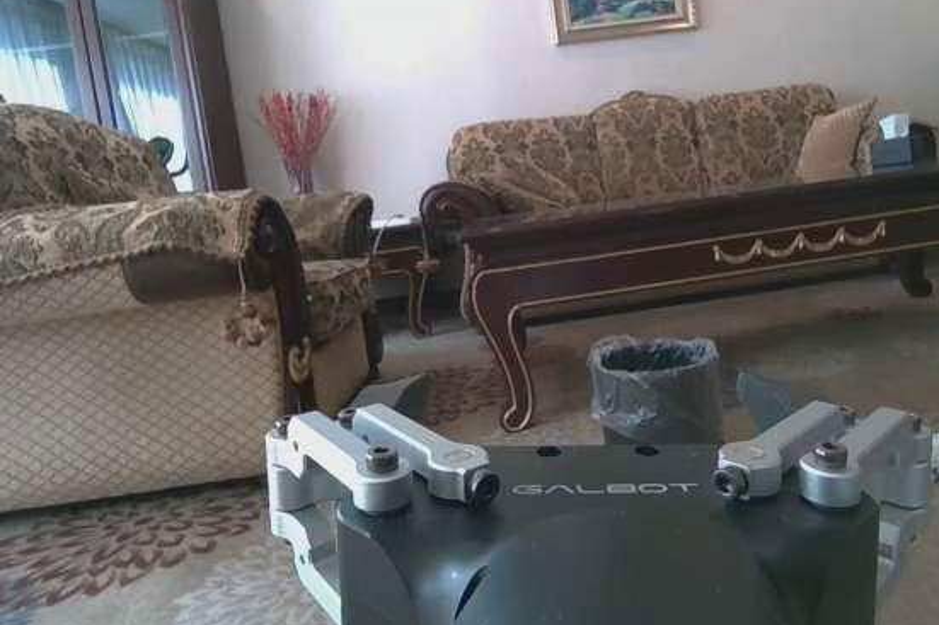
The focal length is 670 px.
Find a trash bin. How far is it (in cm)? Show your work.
Position in the image: (656, 385)
Endpoints: (593, 390), (720, 390)
Size in the image = 720 - 593 = 127 px
Actual size ~ 21.8 cm
Distance from the camera = focal length * actual size / size in the image = 670 * 21.8 / 127 = 115.0 cm
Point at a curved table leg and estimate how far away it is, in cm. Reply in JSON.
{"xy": [910, 276], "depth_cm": 245.5}
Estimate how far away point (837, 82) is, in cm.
382.8
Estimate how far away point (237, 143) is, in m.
3.58
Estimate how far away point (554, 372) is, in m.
2.13
